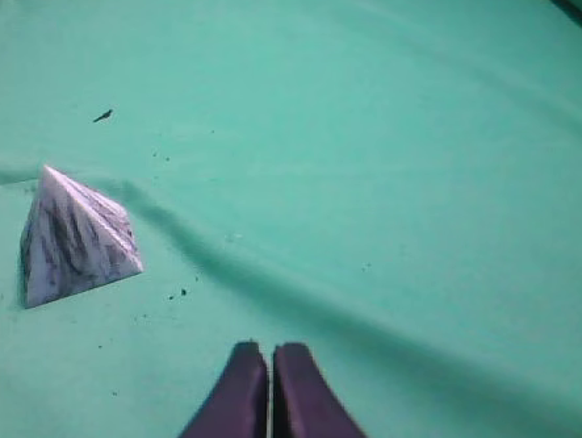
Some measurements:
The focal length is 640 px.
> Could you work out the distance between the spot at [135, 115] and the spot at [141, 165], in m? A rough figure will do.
Roughly 0.06m in a straight line.
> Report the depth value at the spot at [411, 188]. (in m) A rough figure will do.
Approximately 0.36m.
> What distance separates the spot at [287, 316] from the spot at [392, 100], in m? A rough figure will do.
About 0.19m apart.
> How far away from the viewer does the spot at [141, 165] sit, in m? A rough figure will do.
Somewhere near 0.40m.
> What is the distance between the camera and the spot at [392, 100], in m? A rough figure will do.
0.43m or so.
